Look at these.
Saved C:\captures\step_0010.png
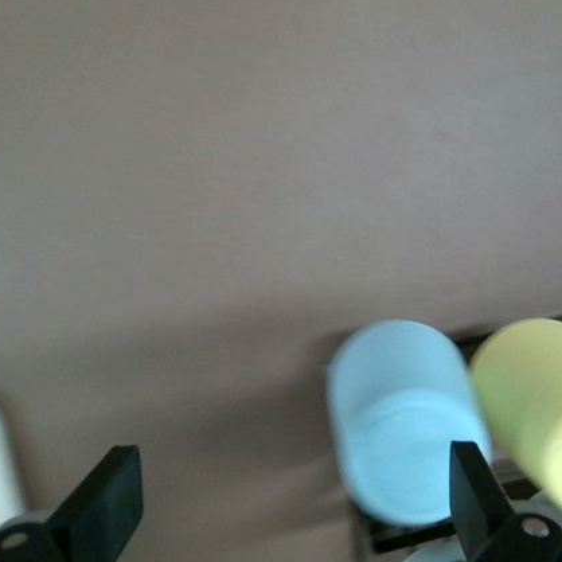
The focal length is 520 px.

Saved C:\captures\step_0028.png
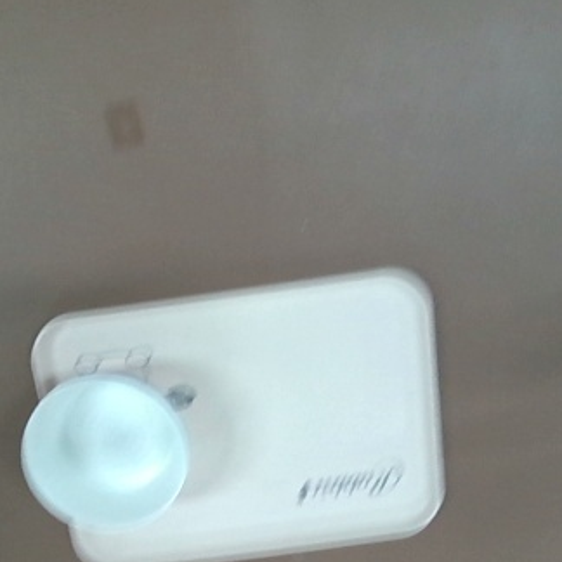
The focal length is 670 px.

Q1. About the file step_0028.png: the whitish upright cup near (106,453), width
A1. 0.120 meters

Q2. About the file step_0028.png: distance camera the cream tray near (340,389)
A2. 0.534 meters

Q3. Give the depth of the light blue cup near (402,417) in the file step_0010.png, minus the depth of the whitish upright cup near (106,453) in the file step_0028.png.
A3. -0.316 meters

